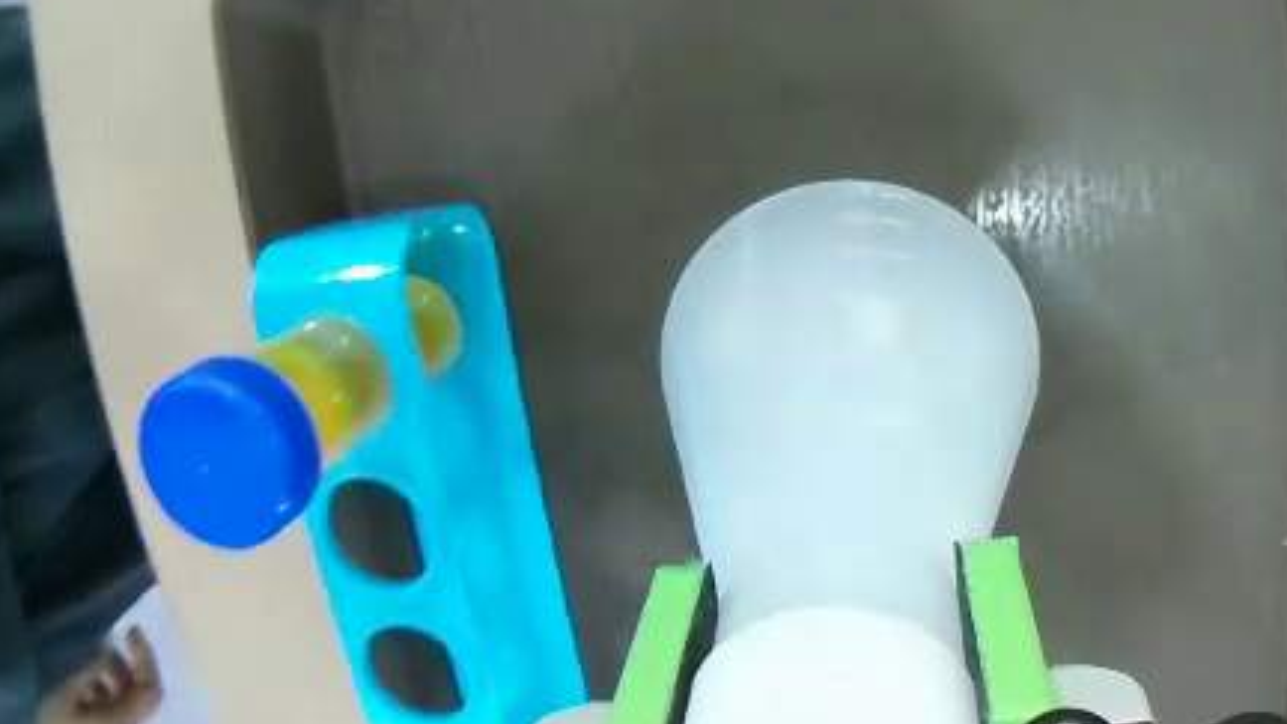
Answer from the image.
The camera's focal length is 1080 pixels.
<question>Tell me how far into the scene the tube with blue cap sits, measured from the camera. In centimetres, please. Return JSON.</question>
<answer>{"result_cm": 17.4}</answer>
